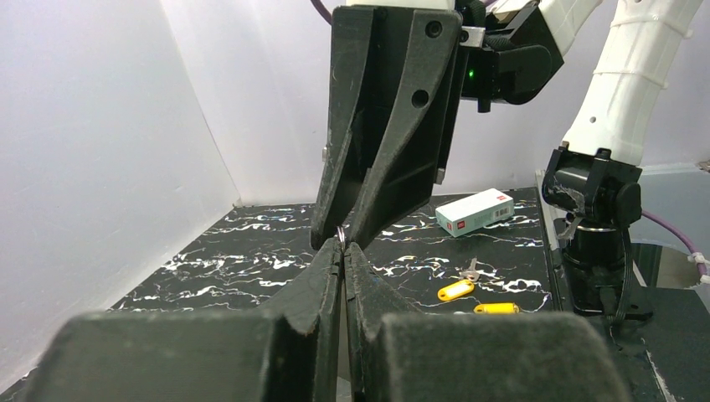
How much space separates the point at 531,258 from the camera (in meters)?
0.493

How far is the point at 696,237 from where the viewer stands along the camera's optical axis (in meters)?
0.453

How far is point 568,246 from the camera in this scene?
44.9 cm

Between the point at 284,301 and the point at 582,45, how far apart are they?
69.3 centimetres

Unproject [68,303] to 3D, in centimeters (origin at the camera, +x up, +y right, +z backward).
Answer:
(-16.6, -46.8, -59.7)

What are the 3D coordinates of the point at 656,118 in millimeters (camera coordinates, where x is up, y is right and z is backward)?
(144, 517, -599)

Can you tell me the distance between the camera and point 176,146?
0.812 metres

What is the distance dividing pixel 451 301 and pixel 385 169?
34.6 centimetres

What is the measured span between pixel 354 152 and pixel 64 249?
64.2 cm

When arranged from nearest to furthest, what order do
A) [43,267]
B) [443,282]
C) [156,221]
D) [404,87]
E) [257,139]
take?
[404,87] → [443,282] → [43,267] → [156,221] → [257,139]

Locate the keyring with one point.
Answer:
(342,239)

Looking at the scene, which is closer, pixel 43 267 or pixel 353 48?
pixel 353 48

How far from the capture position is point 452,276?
49.8 cm

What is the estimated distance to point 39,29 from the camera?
58.0 centimetres

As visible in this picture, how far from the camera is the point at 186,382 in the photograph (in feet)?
0.098

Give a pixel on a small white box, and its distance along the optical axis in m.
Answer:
(475, 212), 0.576 m

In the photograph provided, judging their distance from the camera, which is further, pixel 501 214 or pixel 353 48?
pixel 501 214

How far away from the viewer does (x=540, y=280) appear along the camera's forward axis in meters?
0.451

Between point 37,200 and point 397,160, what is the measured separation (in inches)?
25.67
